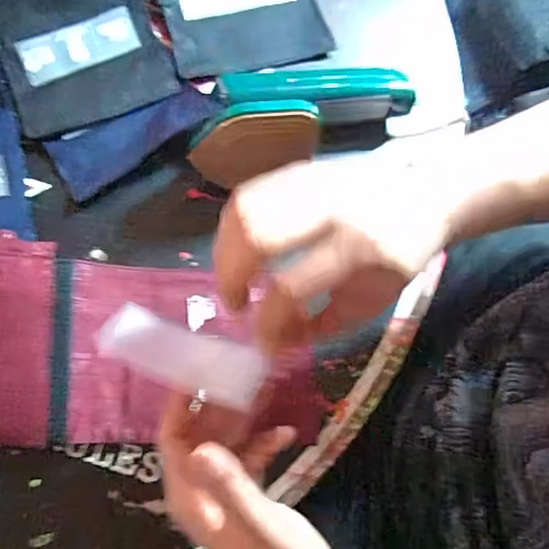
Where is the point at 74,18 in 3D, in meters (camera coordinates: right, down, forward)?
(-0.180, -0.228, 0.488)

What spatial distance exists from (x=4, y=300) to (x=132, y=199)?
13.7 centimetres

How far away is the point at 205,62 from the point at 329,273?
320 mm

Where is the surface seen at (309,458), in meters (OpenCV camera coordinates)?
(0.023, 0.140, 0.435)

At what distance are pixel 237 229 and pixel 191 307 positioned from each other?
0.598 ft

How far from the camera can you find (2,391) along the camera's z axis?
0.379m

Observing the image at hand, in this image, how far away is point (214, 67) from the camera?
1.703ft

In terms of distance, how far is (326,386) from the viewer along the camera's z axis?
45.1 cm

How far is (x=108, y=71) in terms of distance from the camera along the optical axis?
0.497m

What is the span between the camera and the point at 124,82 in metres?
0.495

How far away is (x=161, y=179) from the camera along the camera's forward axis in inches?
18.49

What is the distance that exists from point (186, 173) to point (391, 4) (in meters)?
0.265

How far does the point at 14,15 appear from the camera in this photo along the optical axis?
0.470 metres

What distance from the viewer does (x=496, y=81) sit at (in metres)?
0.897

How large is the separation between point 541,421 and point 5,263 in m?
0.369

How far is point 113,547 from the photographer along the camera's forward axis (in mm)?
388

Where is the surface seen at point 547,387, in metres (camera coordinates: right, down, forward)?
(0.160, 0.070, 0.383)
